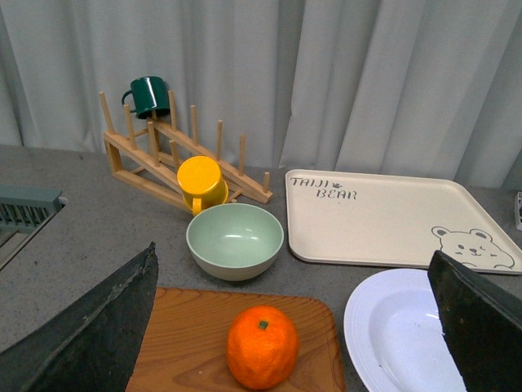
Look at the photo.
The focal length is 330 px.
- You're trying to reach the wooden board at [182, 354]. Move left or right? Return JSON.
- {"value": "left"}
- You're trying to reach the yellow cup. Move left or right? Return JSON.
- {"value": "left"}
- You're trying to reach the plate at [397, 349]. Move left or right? Return JSON.
- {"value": "right"}
- You're trying to reach the pale-green bowl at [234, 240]. Move left or right? Return JSON.
- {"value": "left"}
